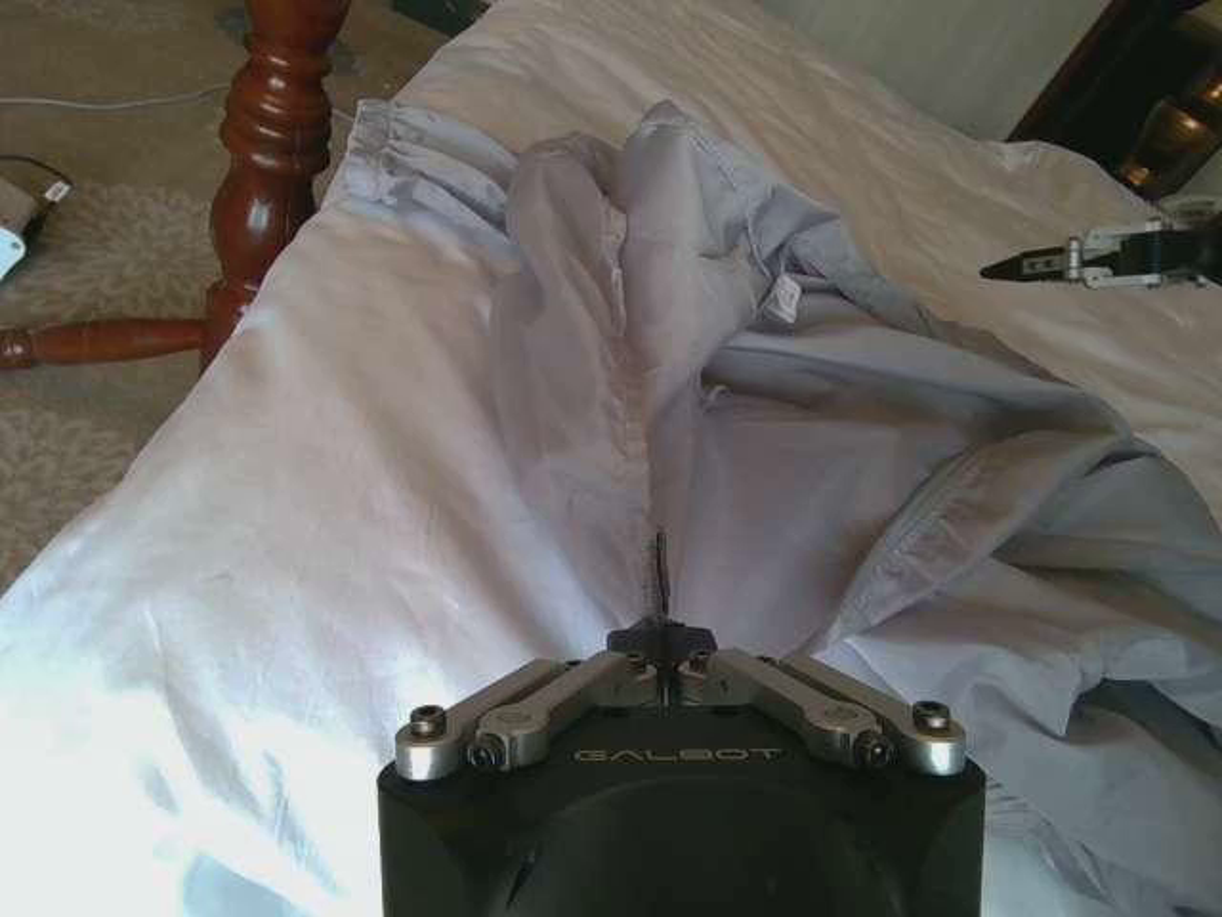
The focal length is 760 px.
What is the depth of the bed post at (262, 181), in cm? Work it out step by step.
True span ≈ 8.3 cm
Edge pixels: (227, 176), (312, 188)
Span in the image = √((312 − 227)² + (188 − 176)²) = 86 px
Distance = focal length × true span / span in the image = 760 × 8.3 / 86 = 73.3 cm
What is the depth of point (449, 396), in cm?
29.2
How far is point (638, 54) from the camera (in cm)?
83.9
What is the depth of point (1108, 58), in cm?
325.7
